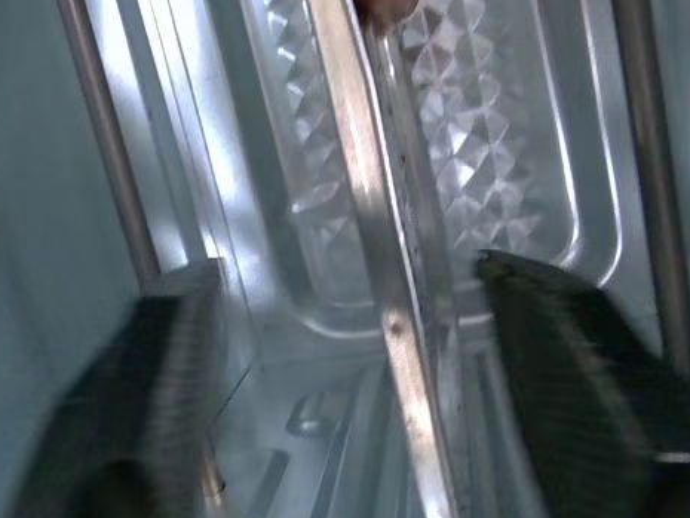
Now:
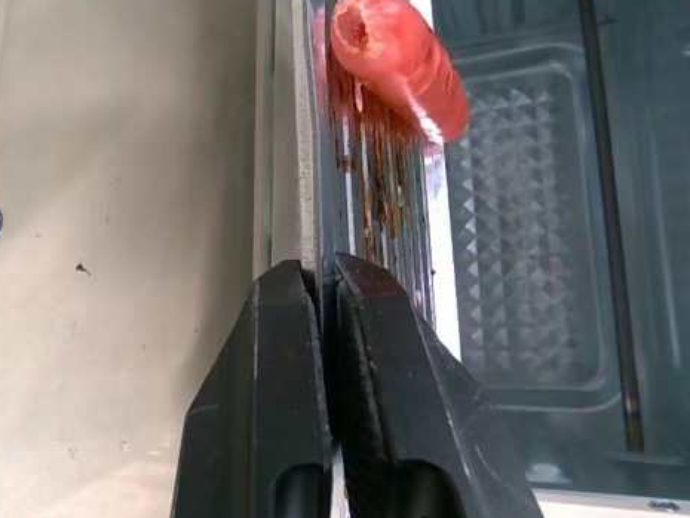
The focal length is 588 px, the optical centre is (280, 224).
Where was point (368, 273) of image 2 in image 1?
on the gripper
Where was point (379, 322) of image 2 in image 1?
on the gripper
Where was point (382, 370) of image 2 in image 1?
on the gripper
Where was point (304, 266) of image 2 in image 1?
on the gripper
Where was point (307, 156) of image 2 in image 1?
moved
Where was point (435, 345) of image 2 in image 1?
on the gripper
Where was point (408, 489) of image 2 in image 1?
on the gripper
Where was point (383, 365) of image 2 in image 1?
on the gripper
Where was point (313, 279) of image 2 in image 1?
on the gripper
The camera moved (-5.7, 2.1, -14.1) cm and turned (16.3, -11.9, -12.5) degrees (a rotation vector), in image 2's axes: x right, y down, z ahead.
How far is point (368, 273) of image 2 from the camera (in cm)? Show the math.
Same point in image 1: it moves with the camera, so can't triangulate
Depth by eye ≈ 8.4 cm
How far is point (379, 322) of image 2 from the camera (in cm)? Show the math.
Same point in image 1: it moves with the camera, so can't triangulate
Depth by eye ≈ 7.2 cm
